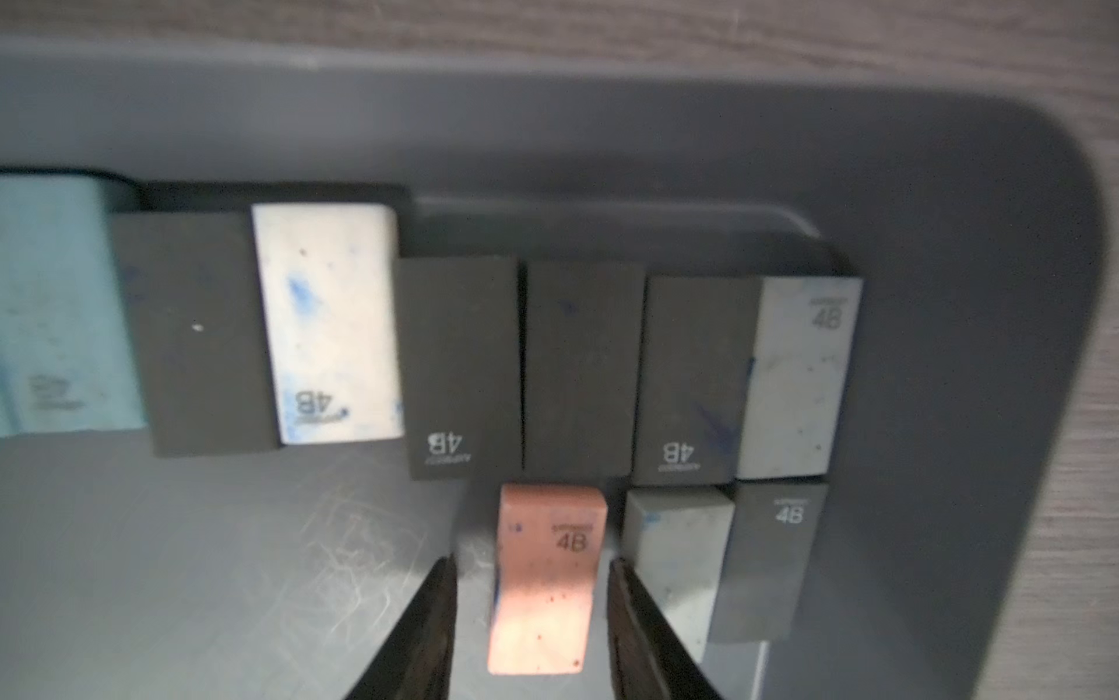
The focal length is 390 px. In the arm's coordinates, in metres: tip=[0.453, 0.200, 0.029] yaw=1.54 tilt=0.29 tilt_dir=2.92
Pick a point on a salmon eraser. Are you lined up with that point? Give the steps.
Salmon eraser: at (553, 518)
Going straight down, the gripper lands at: (544, 575)
Gap right in the image ≈ 0.002 m
Gap up in the image ≈ 0.017 m
Image right, in the arm's axes = (cos(yaw), sin(yaw)) = (cos(1.54), sin(1.54)) = (0.031, 1.000)
Image up, in the arm's axes = (-sin(yaw), cos(yaw)) = (-1.000, 0.031)
Move = gap right * image right + gap up * image up = 0.002 * (0.031, 1.000) + 0.017 * (-1.000, 0.031) = (-0.017, 0.003) m
New position = tip + move = (0.453, 0.200) + (-0.017, 0.003) = (0.436, 0.203) m
Distance to move = sqrt((-0.017)^2 + 0.003^2) = 0.017 m
Lined up (within 0.02 m)? 0.017 < 0.02, so yes
